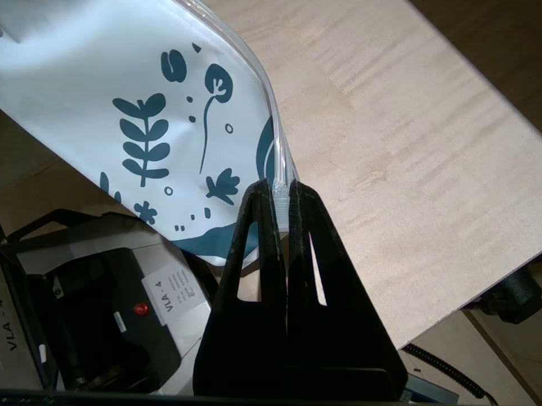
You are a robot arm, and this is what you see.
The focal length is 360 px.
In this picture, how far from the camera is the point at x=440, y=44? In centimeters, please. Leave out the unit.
25
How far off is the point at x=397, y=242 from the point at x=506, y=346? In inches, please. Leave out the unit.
35
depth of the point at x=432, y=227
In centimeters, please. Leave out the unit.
21
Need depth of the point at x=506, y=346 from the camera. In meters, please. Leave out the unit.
0.88
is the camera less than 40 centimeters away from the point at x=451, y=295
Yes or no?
Yes
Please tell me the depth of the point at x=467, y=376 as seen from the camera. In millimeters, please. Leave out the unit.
894
